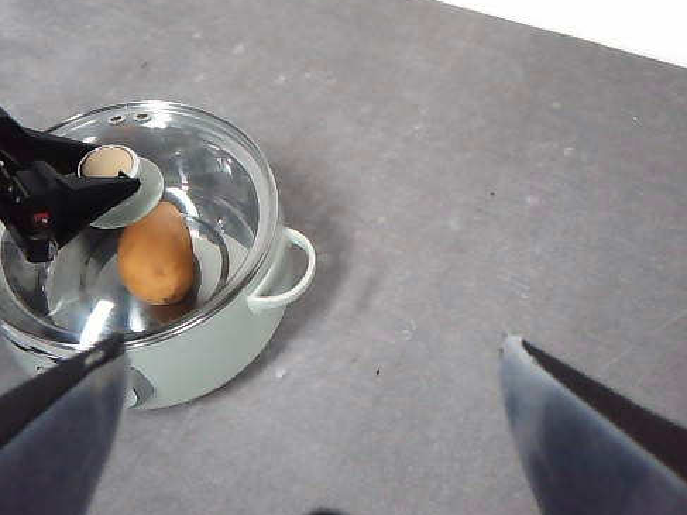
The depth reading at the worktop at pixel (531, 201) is 68 centimeters.
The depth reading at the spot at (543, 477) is 12 centimeters.
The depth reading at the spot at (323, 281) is 62 centimeters.
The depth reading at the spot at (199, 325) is 45 centimeters.
